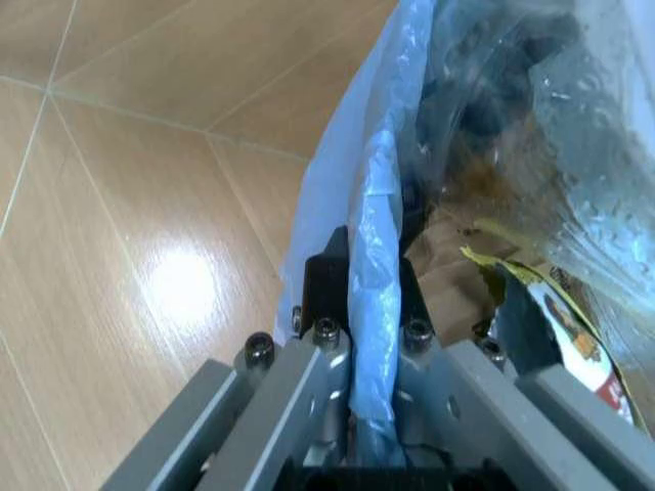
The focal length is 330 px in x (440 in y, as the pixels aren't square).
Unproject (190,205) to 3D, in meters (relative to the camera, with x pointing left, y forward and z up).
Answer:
(0.172, 0.423, 0.040)

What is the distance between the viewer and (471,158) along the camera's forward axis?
0.153m

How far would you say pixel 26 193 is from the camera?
39.7 cm

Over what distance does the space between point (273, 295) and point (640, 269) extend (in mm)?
353

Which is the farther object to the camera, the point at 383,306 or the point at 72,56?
the point at 72,56

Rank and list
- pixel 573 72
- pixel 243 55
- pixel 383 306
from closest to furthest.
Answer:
pixel 383 306 < pixel 573 72 < pixel 243 55

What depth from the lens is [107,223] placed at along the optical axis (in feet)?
1.328

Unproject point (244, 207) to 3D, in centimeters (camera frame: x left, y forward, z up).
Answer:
(10.6, 43.3, 3.9)

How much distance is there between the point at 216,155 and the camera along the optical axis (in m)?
0.439

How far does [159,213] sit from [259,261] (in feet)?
0.437

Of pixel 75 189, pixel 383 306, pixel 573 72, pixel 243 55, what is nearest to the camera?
pixel 383 306

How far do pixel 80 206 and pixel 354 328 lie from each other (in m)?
0.441

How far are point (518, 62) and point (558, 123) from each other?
0.024 metres

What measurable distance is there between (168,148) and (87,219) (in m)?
0.115

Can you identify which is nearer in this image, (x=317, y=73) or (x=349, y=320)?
(x=349, y=320)

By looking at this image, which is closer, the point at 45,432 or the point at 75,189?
the point at 45,432

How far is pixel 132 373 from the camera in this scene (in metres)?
0.381

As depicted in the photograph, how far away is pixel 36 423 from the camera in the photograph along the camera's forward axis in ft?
1.179

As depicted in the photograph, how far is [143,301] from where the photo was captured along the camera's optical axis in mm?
396

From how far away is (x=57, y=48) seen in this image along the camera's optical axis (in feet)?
1.414

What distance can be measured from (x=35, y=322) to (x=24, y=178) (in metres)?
0.134

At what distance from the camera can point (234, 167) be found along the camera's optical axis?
1.444 ft

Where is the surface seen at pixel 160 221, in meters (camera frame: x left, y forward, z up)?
(0.207, 0.415, 0.024)
